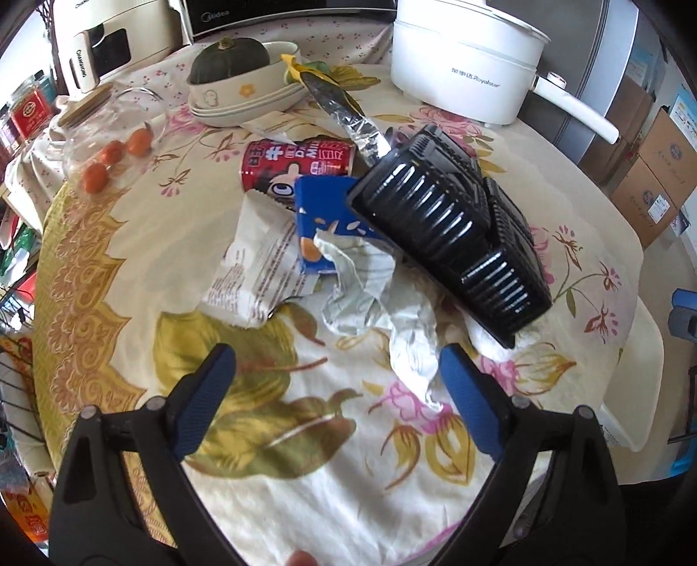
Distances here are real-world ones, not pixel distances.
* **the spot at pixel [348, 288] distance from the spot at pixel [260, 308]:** 6.7 cm
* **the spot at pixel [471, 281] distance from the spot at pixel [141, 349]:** 20.9 cm
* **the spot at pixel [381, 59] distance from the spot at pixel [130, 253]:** 53.1 cm
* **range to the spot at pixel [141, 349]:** 14.9 cm
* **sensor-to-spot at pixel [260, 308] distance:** 15.7 cm
